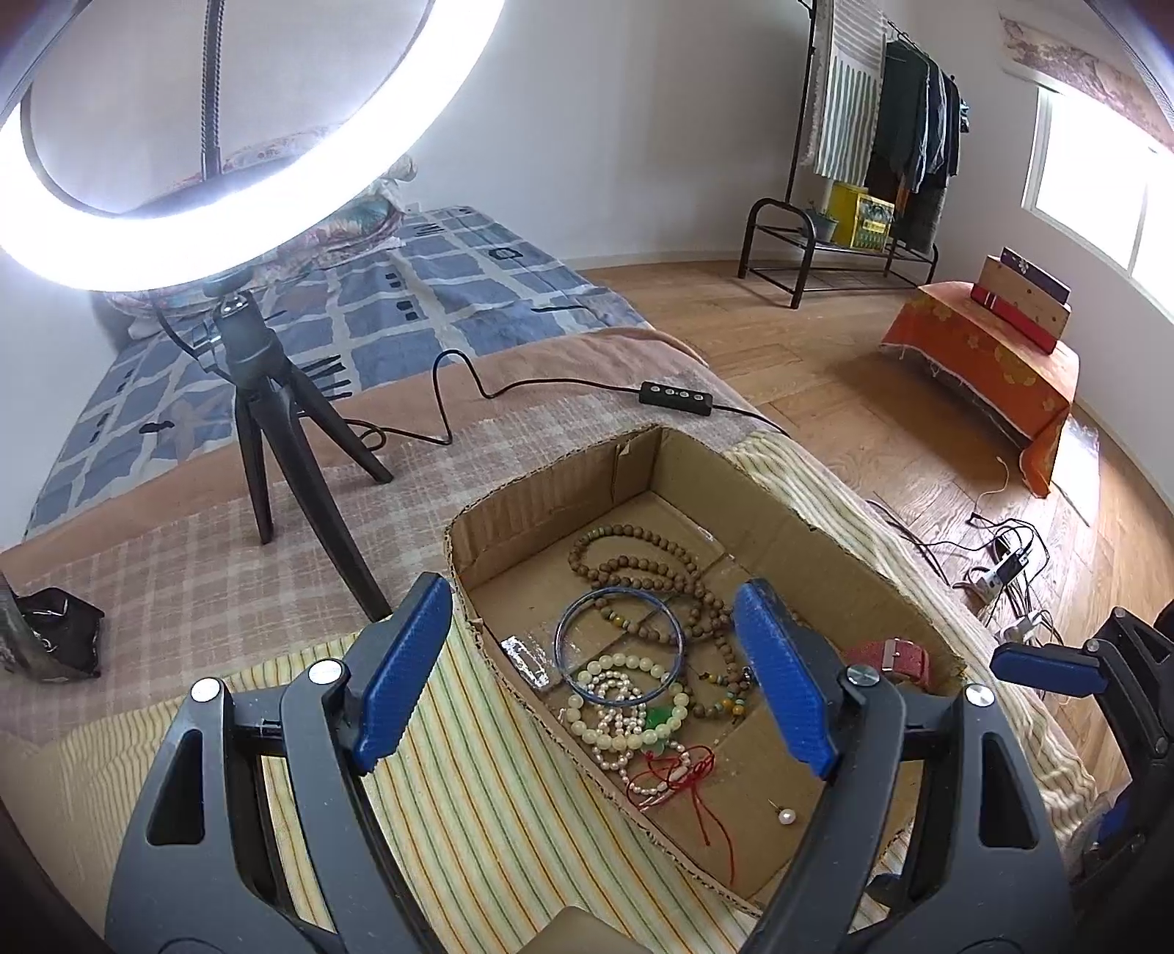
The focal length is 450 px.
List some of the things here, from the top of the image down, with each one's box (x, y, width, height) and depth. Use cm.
1. black tripod: [203, 268, 190, 353], 18.7 cm
2. black inline remote control: [639, 382, 75, 35], 41.7 cm
3. brown cardboard box: [446, 428, 516, 485], 27.0 cm
4. brown wooden bead necklace: [568, 524, 186, 194], 25.0 cm
5. red watch: [845, 638, 85, 52], 16.9 cm
6. white pearl necklace: [566, 654, 124, 141], 19.9 cm
7. red cord: [626, 745, 110, 144], 18.9 cm

